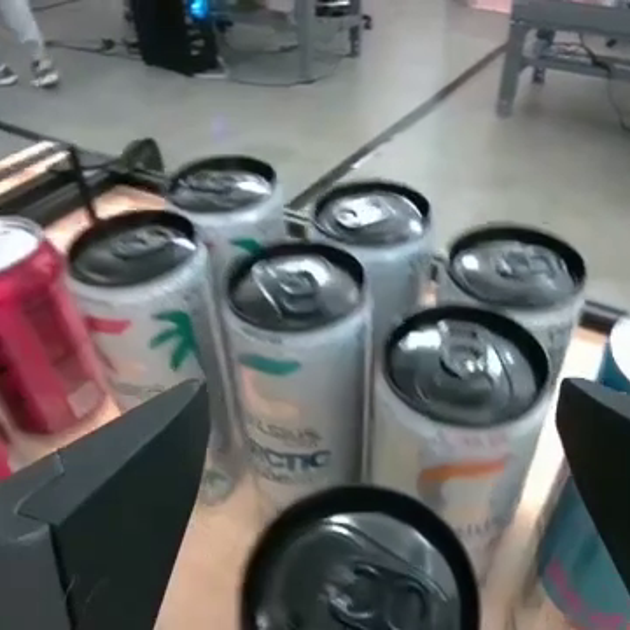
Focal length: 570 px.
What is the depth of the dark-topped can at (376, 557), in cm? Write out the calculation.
Real span: about 5.1 cm
Edges: (252, 557), (468, 557)
Span in pixels = 468 - 252 = 216 px
Depth = focal length * real span / span in pixels = 570 * 5.1 / 216 = 13.5 cm
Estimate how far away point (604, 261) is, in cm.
197.3
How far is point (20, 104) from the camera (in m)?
3.151
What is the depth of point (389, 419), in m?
0.176
